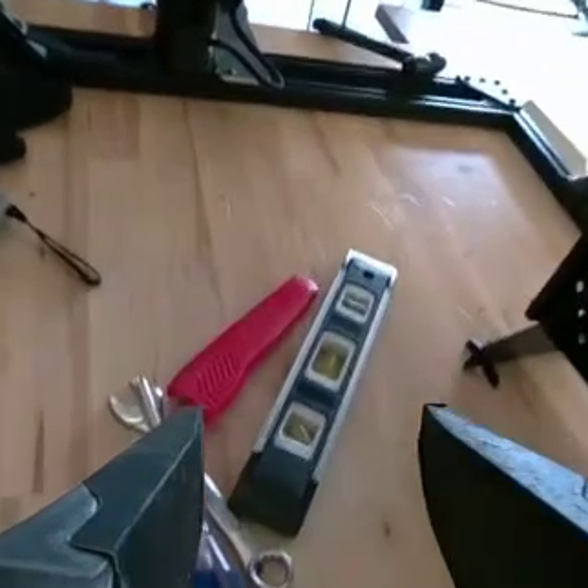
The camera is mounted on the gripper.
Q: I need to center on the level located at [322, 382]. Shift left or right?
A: Right.
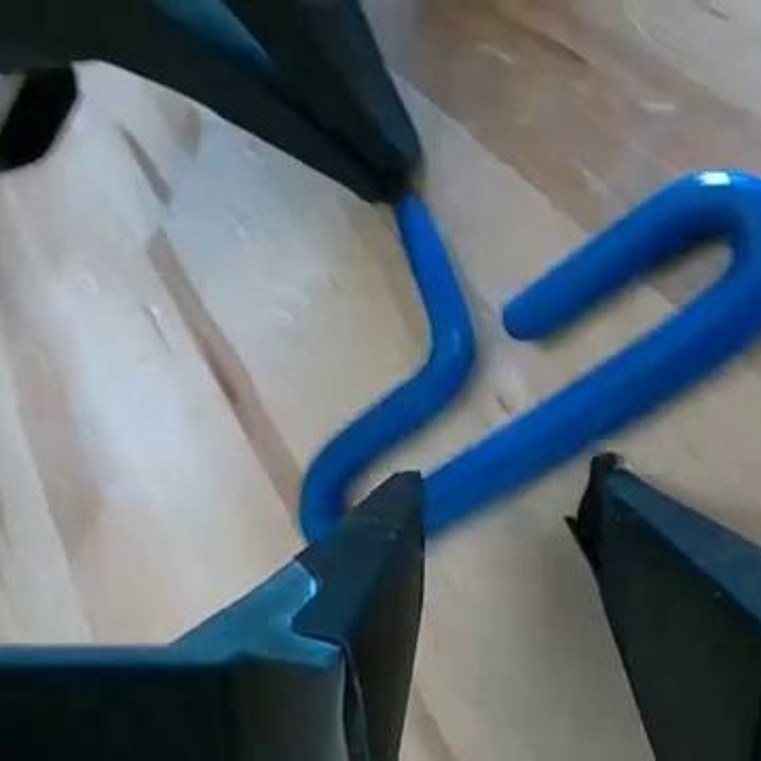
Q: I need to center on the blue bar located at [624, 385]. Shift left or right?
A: Right.
